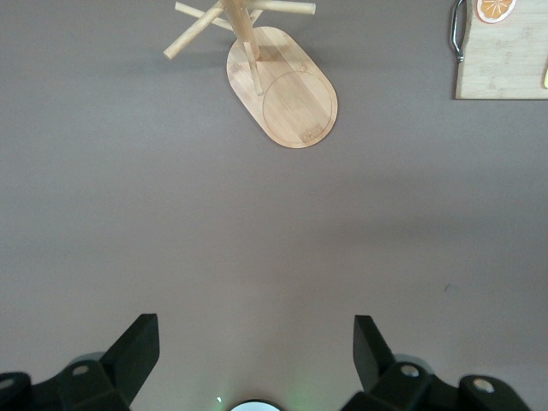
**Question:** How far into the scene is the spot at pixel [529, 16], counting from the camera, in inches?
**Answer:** About 20.8 inches from the camera.

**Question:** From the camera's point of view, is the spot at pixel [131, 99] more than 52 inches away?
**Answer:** no

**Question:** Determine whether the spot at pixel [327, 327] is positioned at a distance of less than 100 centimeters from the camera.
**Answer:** yes

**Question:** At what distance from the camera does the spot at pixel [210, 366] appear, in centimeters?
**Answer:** Around 68.5 centimeters.

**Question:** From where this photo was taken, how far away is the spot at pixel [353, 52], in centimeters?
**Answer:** Roughly 55.9 centimeters from the viewpoint.

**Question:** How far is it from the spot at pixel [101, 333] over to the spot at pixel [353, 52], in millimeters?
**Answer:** About 722 millimeters, straight-line.

